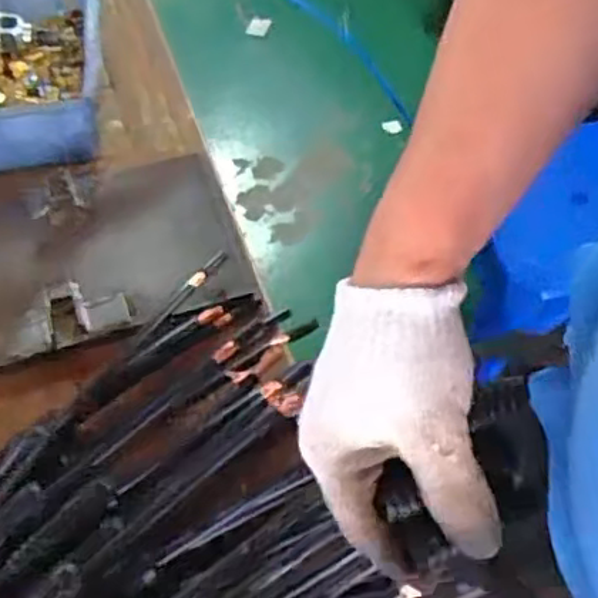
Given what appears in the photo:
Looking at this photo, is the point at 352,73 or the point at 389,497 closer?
the point at 389,497

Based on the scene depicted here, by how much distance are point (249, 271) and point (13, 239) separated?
0.719ft

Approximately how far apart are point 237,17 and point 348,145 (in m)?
0.444

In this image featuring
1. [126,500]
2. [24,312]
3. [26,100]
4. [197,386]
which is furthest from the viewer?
[26,100]

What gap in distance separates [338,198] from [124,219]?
112.5cm

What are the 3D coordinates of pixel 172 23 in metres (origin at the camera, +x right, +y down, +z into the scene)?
(-0.312, -0.682, 1.990)

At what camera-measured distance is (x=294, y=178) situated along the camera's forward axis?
5.876 feet

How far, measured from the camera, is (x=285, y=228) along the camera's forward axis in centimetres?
169.8

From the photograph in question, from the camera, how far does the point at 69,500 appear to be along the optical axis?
1.723 feet

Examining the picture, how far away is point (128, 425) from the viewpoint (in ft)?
1.902

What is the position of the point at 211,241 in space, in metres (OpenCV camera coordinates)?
(-0.075, -0.049, 0.691)

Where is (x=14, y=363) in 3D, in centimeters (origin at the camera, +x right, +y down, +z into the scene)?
(-22.6, 5.2, 63.5)

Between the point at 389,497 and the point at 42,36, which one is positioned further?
the point at 42,36

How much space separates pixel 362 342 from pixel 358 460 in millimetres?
55

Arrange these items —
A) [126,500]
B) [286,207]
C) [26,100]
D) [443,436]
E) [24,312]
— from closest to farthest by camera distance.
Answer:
[443,436], [126,500], [24,312], [26,100], [286,207]

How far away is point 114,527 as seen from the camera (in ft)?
1.698

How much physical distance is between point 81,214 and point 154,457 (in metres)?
0.267

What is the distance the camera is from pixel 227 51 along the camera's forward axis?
200.7 centimetres

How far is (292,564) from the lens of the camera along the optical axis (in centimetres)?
46.6

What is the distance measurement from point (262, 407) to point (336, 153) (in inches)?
54.14

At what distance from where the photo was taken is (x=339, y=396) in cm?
38.8

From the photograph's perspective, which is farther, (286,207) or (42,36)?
(286,207)

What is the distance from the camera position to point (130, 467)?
1.798 ft
